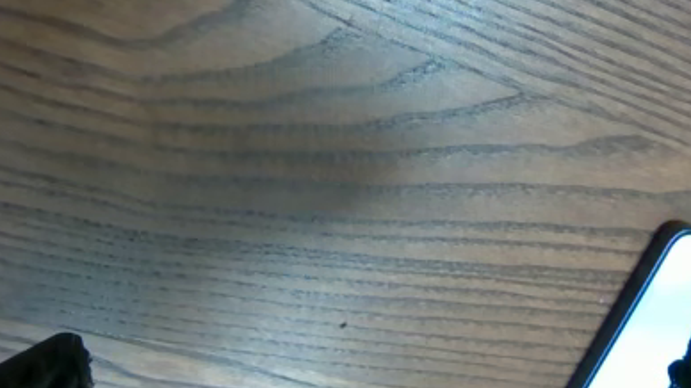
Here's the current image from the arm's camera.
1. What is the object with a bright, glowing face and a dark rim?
It is a phone with its screen lit.
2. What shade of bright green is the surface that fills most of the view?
It isn't green; it's greyish brown.
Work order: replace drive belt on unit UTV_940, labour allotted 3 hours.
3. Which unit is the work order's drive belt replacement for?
The drive belt replacement is for unit UTV_940.
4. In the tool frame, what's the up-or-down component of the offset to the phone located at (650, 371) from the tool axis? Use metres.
down by 0.106 meters
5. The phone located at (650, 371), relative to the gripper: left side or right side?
right
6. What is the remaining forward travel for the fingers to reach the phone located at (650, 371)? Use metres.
0.101 meters
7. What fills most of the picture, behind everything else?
It is a wooden surface with visible grain.
